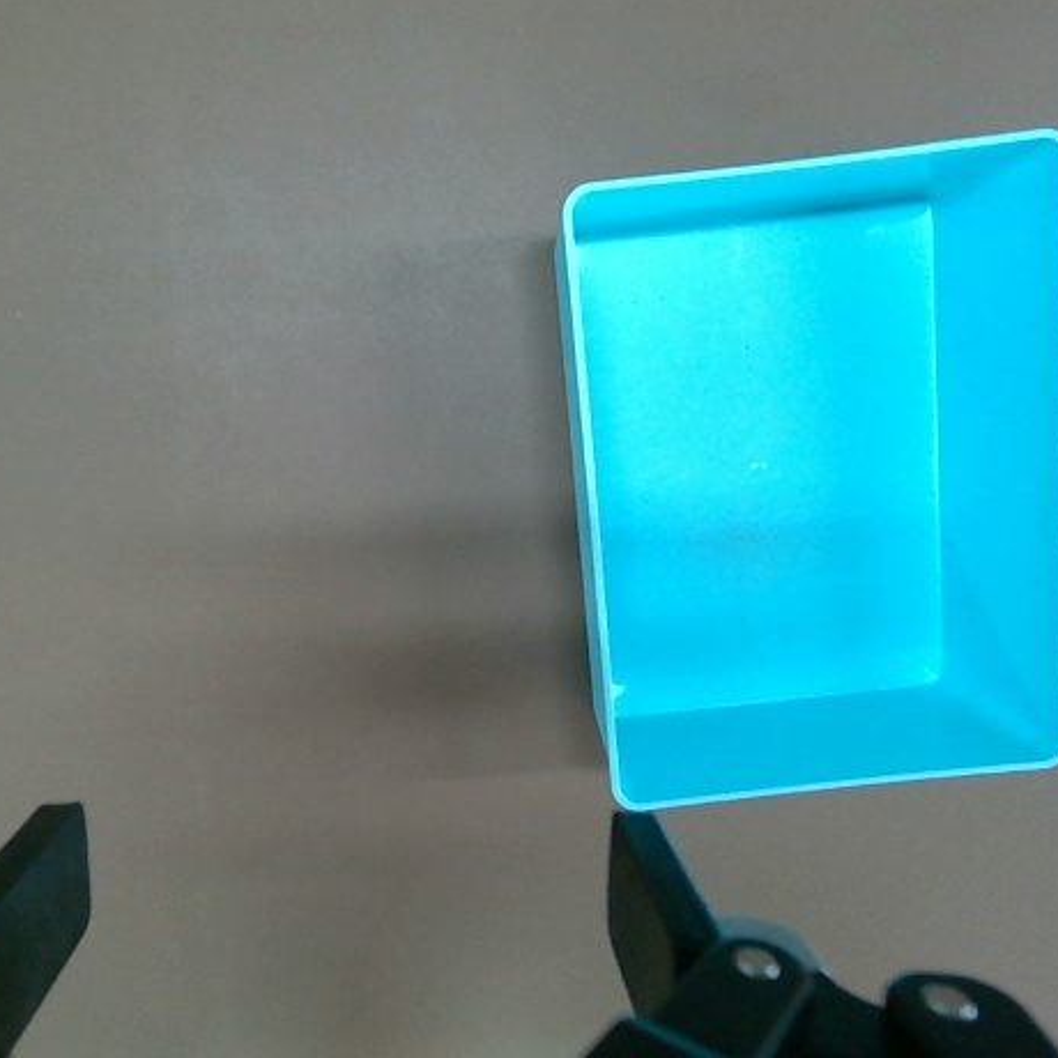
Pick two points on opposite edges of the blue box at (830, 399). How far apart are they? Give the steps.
Actual size ≈ 31.7 cm
Endpoints: (809, 158), (866, 784)
Size in pixels = sqrt((866 - 809)^2 + (784 - 158)^2) = 629 px
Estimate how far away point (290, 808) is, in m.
0.573
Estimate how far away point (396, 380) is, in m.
0.533
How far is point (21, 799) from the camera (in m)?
0.574
